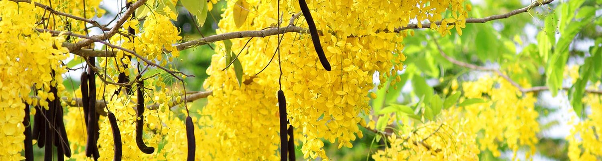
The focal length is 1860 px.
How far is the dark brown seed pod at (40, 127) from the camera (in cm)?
569.3
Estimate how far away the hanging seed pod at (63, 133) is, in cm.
564.7
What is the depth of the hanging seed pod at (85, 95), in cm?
556.2
